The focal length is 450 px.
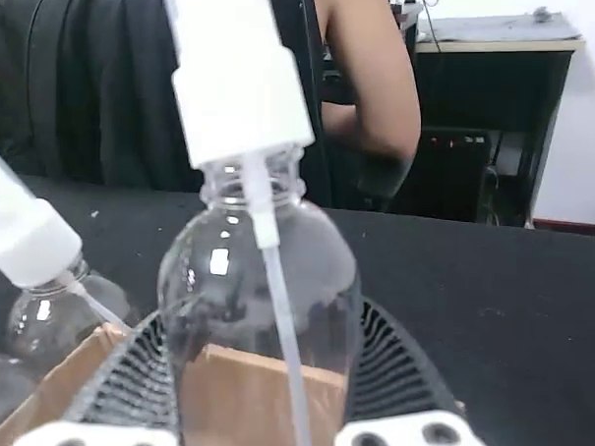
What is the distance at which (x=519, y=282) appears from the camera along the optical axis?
0.26 meters

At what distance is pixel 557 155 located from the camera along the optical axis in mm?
1469

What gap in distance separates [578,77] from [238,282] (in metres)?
1.59

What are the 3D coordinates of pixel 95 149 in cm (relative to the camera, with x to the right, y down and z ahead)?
(-19.1, -6.9, 42.2)

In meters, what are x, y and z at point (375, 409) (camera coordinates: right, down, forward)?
(0.015, 0.036, 0.088)

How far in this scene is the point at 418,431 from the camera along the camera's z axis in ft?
0.25

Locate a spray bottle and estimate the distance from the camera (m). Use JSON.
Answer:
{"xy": [262, 256], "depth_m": 0.094}

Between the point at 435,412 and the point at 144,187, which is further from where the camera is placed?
the point at 144,187

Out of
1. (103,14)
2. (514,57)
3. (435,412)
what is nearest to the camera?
(435,412)

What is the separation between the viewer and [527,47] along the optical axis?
47.34 inches

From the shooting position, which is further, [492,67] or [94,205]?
[492,67]

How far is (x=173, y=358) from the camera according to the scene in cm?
10.0

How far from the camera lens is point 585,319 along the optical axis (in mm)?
238

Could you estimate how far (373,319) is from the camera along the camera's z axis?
0.359 feet

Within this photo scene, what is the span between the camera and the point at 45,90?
39.5cm

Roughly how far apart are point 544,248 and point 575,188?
1411 mm

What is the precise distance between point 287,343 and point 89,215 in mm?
312

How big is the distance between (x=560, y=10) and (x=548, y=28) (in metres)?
0.16
